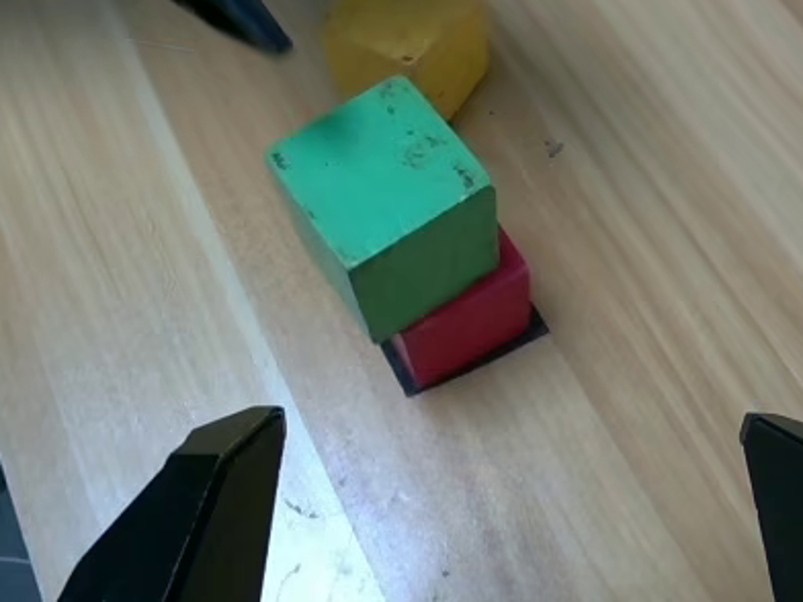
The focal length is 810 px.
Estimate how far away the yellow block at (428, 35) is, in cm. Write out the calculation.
True span ~ 5.7 cm
Opposite edges: (328, 14), (490, 48)
Span in the image = sqrt((490 - 328)**2 + (48 - 14)**2) = 166 px
Depth = focal length * true span / span in the image = 810 * 5.7 / 166 = 27.8 cm
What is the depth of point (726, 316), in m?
0.251
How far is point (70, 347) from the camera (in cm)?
26.8
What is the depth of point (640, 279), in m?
0.258
